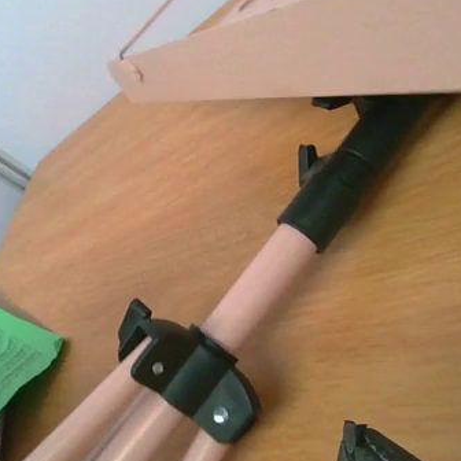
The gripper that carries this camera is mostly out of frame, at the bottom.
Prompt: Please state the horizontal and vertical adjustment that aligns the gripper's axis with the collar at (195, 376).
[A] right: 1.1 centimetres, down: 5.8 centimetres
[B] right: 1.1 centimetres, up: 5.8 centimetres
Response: A

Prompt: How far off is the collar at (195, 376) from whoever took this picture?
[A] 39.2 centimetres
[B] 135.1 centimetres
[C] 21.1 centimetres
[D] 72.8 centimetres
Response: C

